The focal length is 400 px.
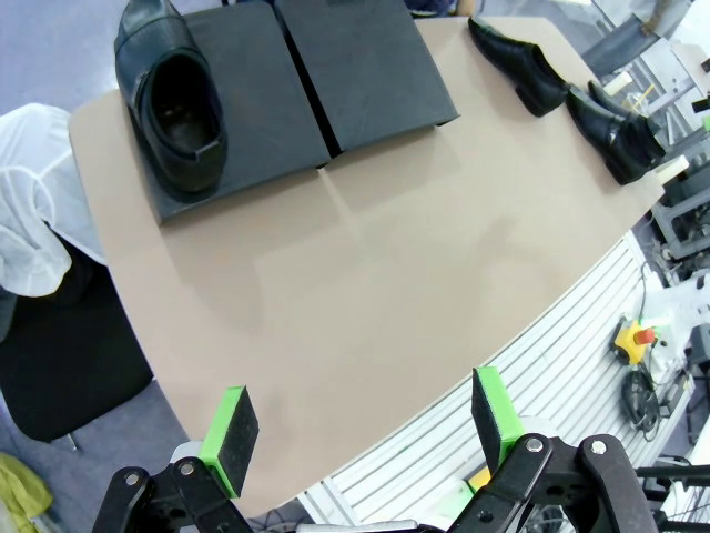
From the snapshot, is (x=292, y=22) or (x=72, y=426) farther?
(x=72, y=426)

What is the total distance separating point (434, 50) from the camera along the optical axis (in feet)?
2.246

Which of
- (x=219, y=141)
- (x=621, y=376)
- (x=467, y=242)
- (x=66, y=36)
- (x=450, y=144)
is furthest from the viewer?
(x=66, y=36)

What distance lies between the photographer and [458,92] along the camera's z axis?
67.0cm

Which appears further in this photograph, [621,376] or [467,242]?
[621,376]

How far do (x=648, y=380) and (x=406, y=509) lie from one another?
2.255 ft

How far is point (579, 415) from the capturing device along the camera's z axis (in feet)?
2.408

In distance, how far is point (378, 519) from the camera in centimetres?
56.6

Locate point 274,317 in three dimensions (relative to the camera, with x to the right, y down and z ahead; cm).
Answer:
(-9.7, 5.2, 47.0)

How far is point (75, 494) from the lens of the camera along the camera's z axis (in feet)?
3.203

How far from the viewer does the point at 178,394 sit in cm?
41.2

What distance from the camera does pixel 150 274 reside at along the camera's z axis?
43.6 cm

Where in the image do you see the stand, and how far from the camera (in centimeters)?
(263, 98), 44.4 centimeters

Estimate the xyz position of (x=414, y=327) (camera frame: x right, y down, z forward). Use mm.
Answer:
(77, 71, 523)

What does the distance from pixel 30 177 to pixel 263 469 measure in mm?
684

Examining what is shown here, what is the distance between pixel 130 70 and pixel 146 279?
24.0 cm

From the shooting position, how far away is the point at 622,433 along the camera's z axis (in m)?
0.759

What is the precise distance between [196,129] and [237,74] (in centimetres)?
10.2
